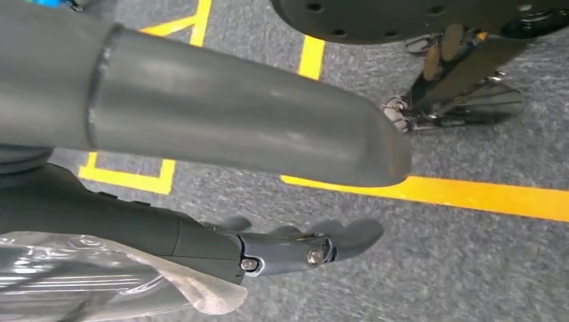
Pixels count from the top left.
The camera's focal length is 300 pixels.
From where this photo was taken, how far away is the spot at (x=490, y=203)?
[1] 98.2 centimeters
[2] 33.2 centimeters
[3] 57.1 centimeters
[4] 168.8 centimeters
3

